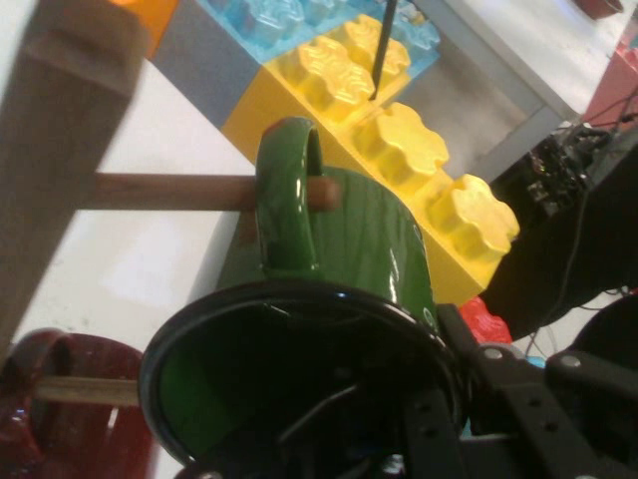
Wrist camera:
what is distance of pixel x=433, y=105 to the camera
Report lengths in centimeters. I'd estimate 212.7cm.
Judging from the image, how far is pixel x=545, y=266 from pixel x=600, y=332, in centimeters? approx 31.5cm
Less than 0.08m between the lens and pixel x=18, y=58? No.
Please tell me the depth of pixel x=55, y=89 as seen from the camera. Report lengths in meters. Maybe 0.118m.
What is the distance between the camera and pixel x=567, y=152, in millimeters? The camera is 1909mm from pixel x=567, y=152.
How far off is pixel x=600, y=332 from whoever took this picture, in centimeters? That's 117.1cm.
